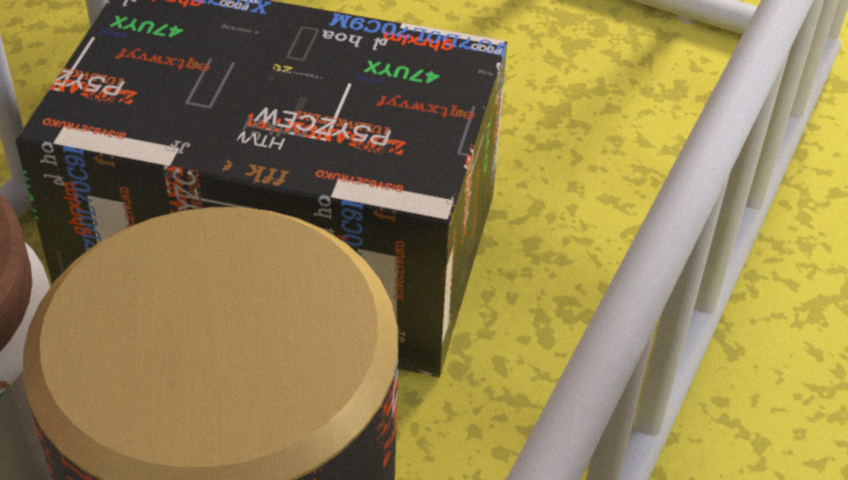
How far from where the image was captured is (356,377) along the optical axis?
26.1 centimetres

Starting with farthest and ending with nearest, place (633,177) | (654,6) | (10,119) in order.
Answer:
1. (654,6)
2. (633,177)
3. (10,119)

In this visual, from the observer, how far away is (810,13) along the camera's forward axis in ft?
1.236

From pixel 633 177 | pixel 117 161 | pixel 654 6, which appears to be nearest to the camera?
pixel 117 161

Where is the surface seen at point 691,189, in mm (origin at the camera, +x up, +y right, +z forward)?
(10, 53, 271)

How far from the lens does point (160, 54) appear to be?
0.393 meters

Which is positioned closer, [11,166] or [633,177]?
[11,166]

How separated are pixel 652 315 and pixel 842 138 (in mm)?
253

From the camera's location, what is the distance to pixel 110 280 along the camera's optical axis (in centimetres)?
27.6

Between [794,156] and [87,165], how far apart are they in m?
0.241

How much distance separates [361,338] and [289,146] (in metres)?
0.113

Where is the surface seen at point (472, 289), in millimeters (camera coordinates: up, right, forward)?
(-15, 15, 423)

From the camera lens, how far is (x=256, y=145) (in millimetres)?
368

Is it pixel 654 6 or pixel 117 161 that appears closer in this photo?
pixel 117 161

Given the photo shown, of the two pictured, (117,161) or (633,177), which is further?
(633,177)

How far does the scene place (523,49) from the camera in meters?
0.505

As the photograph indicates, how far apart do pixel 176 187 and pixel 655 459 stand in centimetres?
14.9

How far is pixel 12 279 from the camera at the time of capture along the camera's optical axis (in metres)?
0.281

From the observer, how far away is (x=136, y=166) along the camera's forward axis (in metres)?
0.364

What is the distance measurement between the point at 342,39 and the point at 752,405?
0.526 feet

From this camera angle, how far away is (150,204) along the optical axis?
373 mm

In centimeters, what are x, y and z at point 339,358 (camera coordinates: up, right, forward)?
(-2.3, -1.6, 26.4)

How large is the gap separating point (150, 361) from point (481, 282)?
17.8cm
